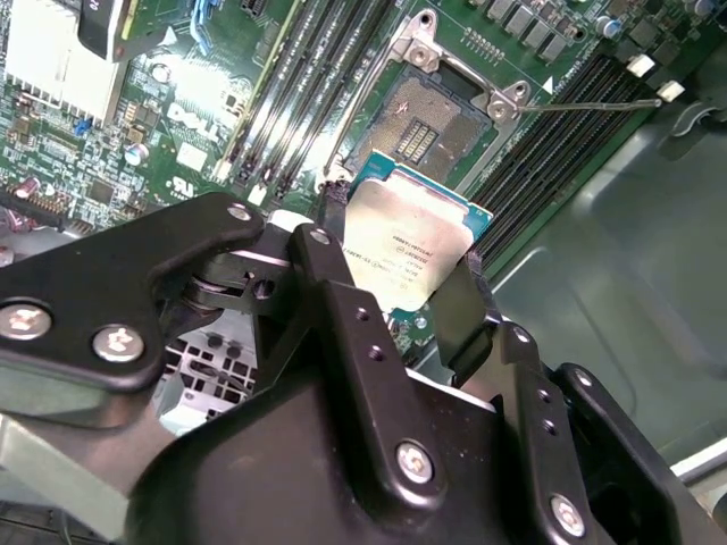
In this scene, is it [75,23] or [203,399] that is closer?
[75,23]

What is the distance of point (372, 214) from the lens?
0.140 metres

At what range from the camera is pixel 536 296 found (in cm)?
24.1

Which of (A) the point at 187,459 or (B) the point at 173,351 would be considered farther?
(B) the point at 173,351

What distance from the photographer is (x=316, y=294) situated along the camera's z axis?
3.57 inches

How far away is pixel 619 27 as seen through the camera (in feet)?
0.634

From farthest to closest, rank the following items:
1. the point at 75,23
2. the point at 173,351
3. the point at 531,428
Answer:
the point at 173,351 > the point at 75,23 > the point at 531,428

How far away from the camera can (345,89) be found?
21.2cm

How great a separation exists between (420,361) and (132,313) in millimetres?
263

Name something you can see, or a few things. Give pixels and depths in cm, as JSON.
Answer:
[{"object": "cpu", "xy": [419, 227], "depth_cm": 14.3}]

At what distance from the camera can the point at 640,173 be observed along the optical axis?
21.8cm

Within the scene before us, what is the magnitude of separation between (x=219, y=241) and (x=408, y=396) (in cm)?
5.1

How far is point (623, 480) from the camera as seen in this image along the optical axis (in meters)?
0.093

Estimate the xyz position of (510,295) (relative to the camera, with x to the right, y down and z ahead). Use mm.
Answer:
(86, 15, 261)

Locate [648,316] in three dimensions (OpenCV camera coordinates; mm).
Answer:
(114, 18, 178)

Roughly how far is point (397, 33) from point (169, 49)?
0.339 ft

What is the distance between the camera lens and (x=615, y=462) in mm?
95

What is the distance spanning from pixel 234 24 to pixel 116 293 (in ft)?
0.563
